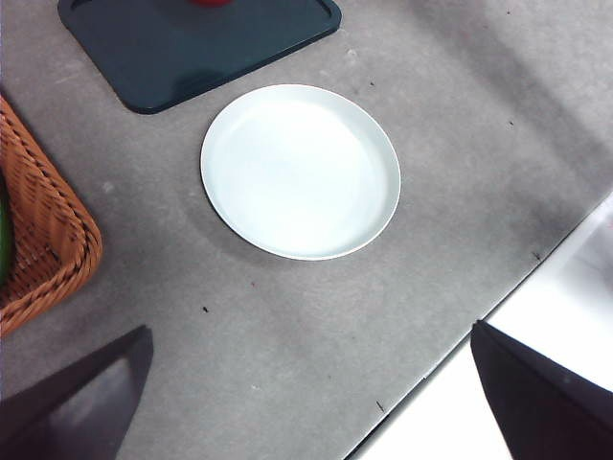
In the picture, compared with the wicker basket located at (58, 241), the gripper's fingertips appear lower.
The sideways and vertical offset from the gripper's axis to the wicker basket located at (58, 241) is 19.0 cm to the left and 5.0 cm down.
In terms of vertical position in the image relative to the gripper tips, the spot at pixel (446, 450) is further down.
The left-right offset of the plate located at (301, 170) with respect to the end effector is 1.3 cm to the left.
